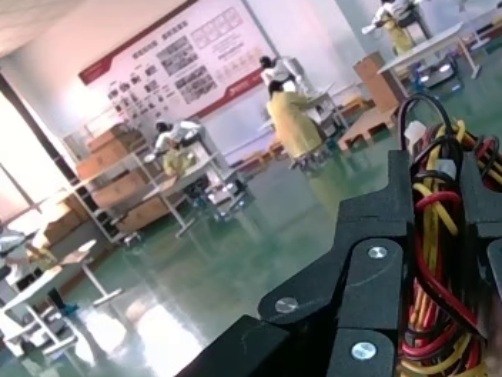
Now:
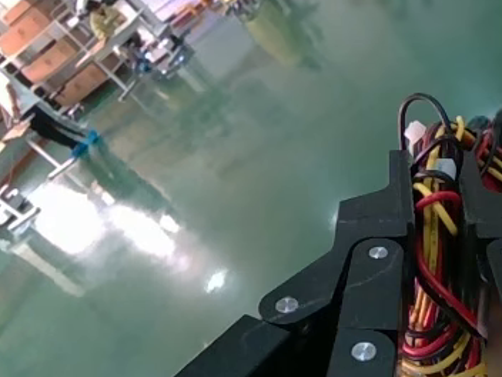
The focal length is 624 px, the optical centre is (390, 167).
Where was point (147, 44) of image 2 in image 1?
[212, 186]
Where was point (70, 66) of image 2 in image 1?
[137, 196]
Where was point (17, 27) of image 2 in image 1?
[98, 155]
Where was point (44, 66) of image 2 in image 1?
[113, 193]
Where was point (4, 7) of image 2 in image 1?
[91, 135]
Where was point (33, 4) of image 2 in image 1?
[117, 136]
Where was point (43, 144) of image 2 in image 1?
[93, 269]
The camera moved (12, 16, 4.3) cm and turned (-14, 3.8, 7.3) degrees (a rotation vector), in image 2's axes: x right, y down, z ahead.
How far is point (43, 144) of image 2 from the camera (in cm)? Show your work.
In image 1: (93, 269)
Lens distortion: small
Corrected for the turn = (93, 269) rotated by (14, -3.8, -7.3) degrees = (52, 157)
Shift in y = 157 - 144 = 13 px
Pixels from centre = 157 - 167 = -10 px
Depth = (focal length * move down - pixels from centre * move ahead) / shift = (624 * 16 - (-10) * 4.3) / 13 = (9984 - (-43)) / 13 = 10027 / 13 = 771.3 cm
